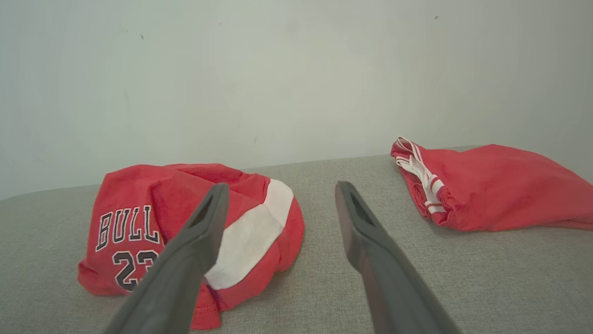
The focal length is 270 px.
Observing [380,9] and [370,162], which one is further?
[380,9]

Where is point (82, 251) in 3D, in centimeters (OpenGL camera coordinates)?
(-25.7, -10.0, -30.0)

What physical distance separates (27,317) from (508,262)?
0.449 m

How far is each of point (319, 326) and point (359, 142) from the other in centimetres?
46.4

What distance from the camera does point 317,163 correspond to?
0.450m

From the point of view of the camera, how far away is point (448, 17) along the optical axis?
1.652 ft

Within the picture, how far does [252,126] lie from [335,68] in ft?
0.710

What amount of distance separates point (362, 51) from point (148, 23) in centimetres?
42.6

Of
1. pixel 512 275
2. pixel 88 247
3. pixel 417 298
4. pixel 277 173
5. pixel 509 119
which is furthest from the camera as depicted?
pixel 509 119

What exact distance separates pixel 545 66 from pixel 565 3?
0.112 m

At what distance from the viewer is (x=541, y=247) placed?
236 mm

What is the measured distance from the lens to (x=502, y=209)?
25.8 cm

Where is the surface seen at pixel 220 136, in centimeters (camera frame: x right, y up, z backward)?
(-17.5, 7.1, -61.3)

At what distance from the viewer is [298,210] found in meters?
0.295

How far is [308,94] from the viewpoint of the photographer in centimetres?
56.9

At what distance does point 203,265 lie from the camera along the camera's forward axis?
8.1 cm

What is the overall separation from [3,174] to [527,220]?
112.3 cm

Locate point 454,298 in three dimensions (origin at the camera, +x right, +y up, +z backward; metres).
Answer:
(0.126, -0.104, -0.203)

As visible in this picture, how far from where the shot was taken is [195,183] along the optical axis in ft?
0.734

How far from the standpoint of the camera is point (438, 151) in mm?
381

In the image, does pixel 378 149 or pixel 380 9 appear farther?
pixel 378 149

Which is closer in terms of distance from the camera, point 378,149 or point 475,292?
point 475,292

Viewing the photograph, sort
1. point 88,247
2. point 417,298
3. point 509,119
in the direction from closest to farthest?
1. point 417,298
2. point 88,247
3. point 509,119
